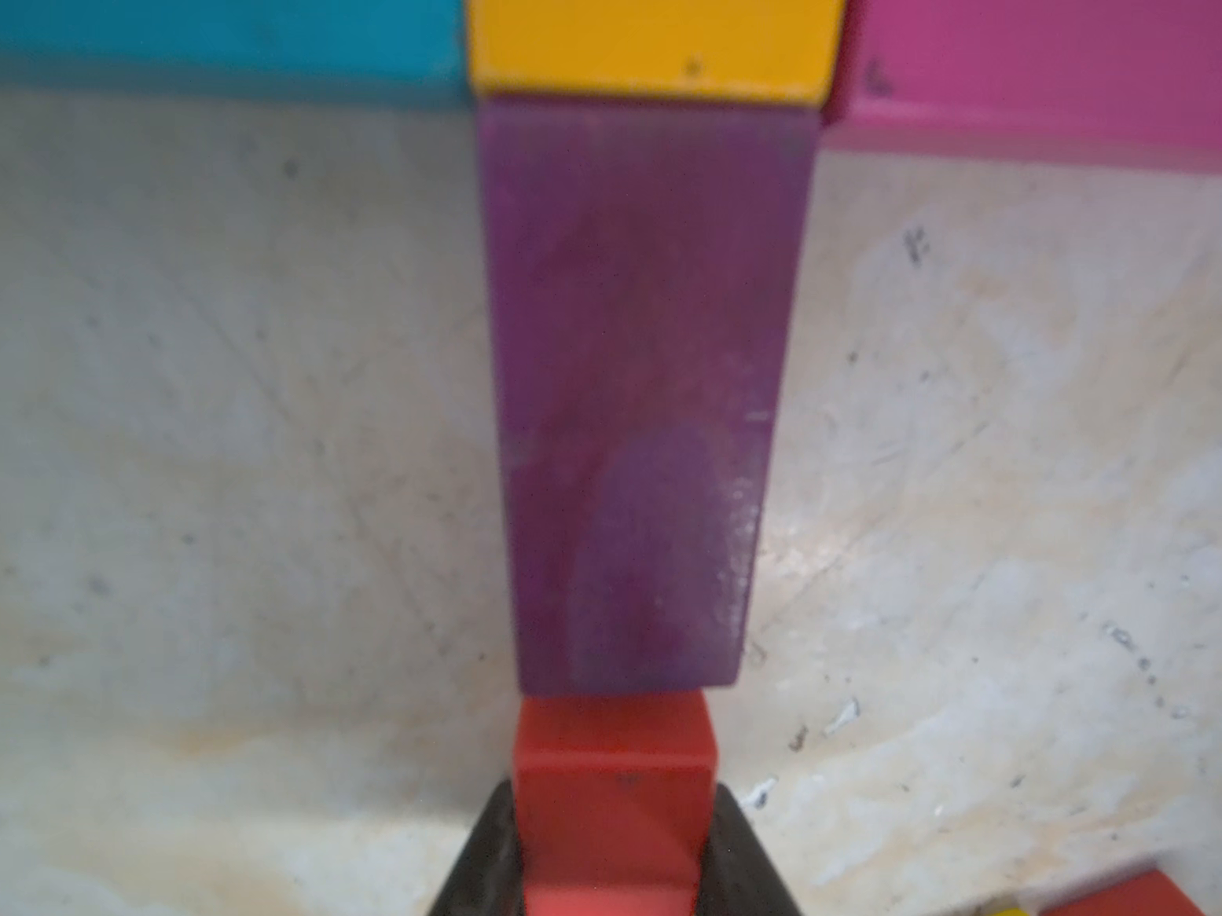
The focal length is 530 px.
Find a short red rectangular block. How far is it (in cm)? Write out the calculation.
Pixel: (611, 740)
Opposite edges: (515, 816), (711, 816)
Size in the image = 711 - 515 = 196 px
True size ~ 2.7 cm
Distance = focal length * true size / size in the image = 530 * 2.7 / 196 = 7.3 cm
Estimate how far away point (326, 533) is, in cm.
6.8
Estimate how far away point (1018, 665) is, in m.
0.090
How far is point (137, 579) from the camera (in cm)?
6.9
